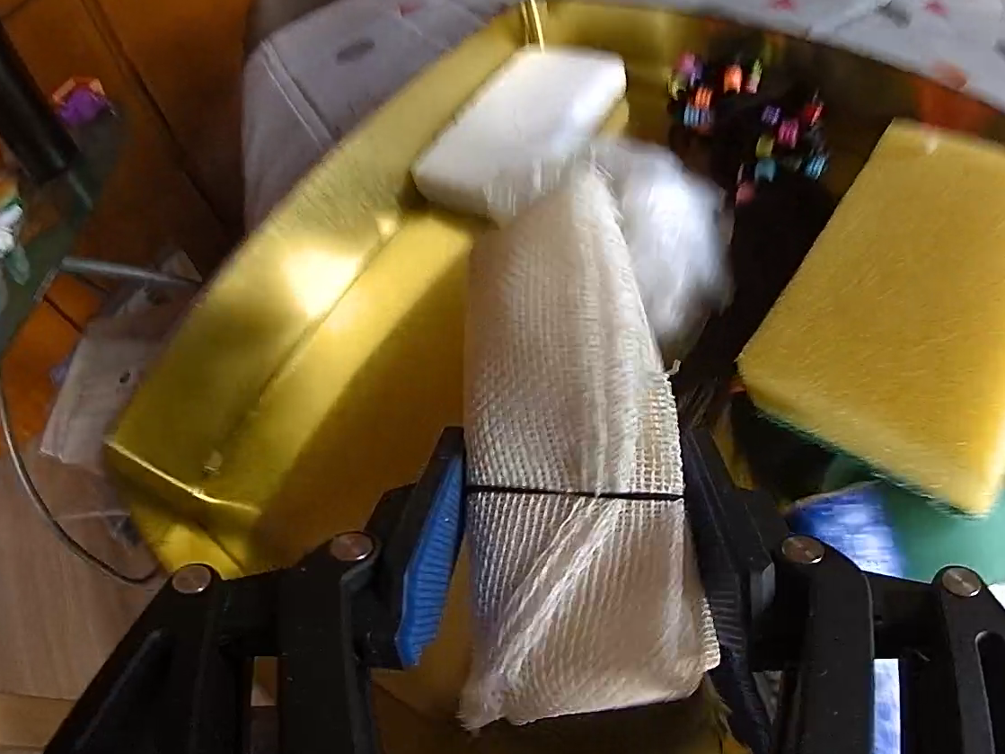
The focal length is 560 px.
Quick check: width of the tied beige cloth? (Unit: centimetres) Digits only. 3.9
How far does the tied beige cloth lie from the point of view of this shot? (Unit: centimetres) Digits only. 7.8
